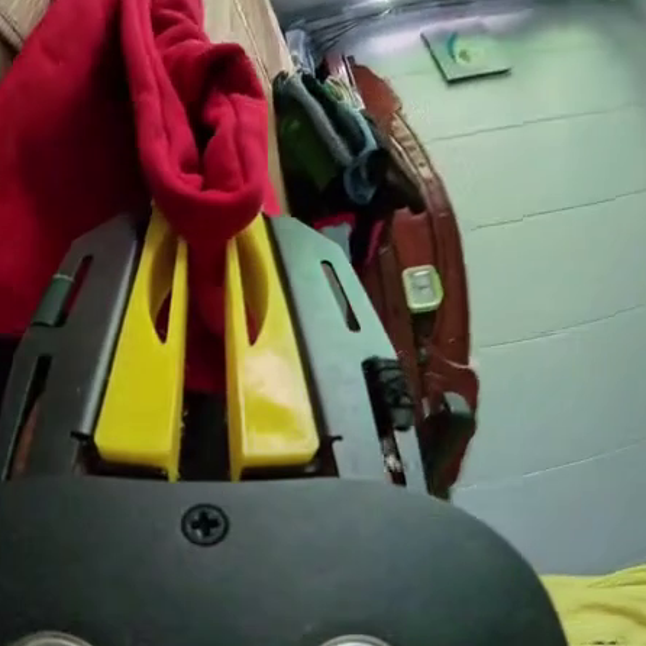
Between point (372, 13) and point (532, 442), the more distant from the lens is point (372, 13).
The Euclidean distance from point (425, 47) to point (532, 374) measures seven feet.
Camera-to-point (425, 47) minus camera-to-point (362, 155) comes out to four feet.
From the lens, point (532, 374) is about six feet away.
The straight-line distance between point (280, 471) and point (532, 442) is seven feet.
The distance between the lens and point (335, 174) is four feet.
